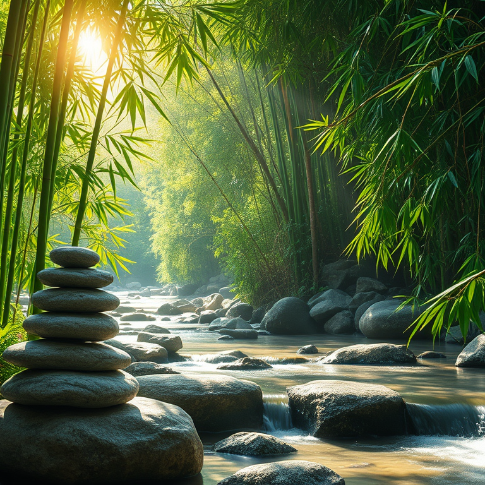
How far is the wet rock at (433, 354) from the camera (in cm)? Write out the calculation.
Edge pixels: (416, 357), (446, 356)
Actual size: about 31.1 cm
Apparent size = sqrt((446 - 416)^2 + (357 - 356)^2) = 30 px
Focal length: about 580 px
Distance from the camera = focal length * actual size / apparent size = 580 * 31.1 / 30 = 601.3 cm
